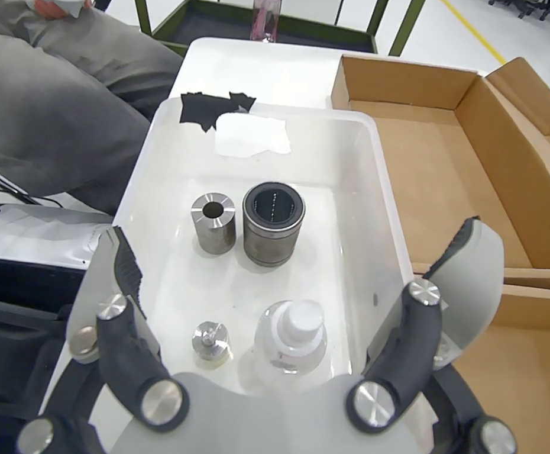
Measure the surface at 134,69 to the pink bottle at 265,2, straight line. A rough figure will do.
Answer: ~42 centimetres
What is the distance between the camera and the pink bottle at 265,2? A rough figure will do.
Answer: ~72 centimetres
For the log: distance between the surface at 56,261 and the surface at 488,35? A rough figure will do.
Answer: ~351 centimetres
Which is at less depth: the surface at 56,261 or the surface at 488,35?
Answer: The surface at 56,261
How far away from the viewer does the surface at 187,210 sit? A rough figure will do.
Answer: ~31 centimetres
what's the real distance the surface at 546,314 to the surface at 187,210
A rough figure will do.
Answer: ~35 centimetres
